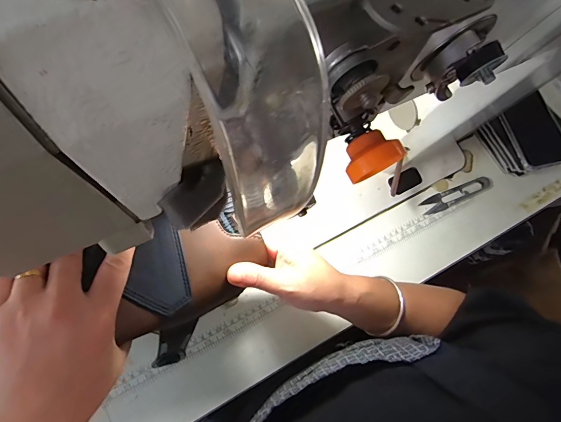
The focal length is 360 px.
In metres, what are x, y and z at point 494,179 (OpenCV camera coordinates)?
(0.328, -0.048, 0.546)

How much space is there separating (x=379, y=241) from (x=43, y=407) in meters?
0.41

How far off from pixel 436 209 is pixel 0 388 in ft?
1.70

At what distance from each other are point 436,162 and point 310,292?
350mm

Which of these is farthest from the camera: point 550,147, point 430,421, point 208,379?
point 550,147

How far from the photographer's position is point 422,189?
537 millimetres

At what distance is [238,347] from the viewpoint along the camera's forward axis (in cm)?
44.2

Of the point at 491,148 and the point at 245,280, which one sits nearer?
the point at 245,280

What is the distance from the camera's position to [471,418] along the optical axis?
0.24 m

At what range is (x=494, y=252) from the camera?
561 millimetres

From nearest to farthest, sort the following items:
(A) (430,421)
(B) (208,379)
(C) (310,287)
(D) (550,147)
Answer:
(A) (430,421)
(C) (310,287)
(B) (208,379)
(D) (550,147)

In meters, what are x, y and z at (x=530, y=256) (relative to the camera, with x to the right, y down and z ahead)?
(0.486, 0.088, 0.694)

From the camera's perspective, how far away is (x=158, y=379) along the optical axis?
426 mm

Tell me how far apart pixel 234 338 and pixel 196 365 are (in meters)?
0.06

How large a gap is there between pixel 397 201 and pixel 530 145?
0.706ft

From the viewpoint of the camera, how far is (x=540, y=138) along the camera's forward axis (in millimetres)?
531

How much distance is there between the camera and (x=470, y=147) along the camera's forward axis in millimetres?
571

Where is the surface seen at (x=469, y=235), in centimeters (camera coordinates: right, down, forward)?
(27.8, 3.6, 52.5)

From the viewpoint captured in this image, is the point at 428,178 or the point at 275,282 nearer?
the point at 275,282

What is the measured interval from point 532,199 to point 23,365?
0.64 meters

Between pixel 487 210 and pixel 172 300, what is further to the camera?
pixel 487 210

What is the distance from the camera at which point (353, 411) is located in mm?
287

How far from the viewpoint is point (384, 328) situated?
14.99 inches
